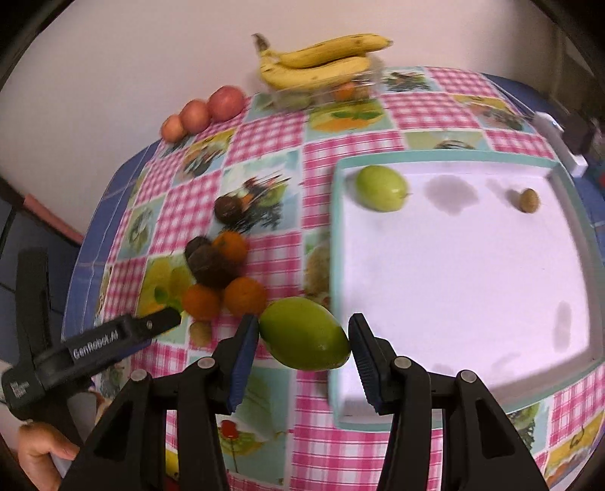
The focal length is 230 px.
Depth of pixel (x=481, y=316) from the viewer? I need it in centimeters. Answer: ~14.0 cm
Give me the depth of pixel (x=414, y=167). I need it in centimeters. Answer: ~20.1 cm
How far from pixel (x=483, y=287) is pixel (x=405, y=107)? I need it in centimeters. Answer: ~26.0 cm
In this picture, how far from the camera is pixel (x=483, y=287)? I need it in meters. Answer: ~0.147 m
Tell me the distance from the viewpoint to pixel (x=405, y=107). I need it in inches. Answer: ~9.9 in
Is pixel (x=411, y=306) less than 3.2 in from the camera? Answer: Nope
